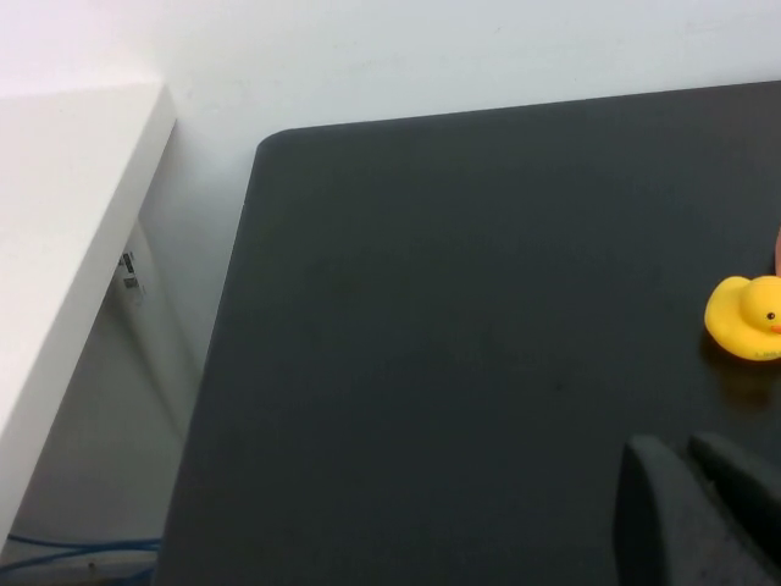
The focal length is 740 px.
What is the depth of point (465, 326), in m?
0.435
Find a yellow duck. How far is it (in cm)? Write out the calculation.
Location: (747, 316)
Opposite edges: (742, 277), (742, 357)
Span in the image = 357 - 277 = 80 px
Real span ≈ 4.3 cm
Depth = focal length × real span / span in the image = 740 × 4.3 / 80 = 39.8 cm
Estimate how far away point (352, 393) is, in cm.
40.2
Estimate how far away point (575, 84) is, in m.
0.643
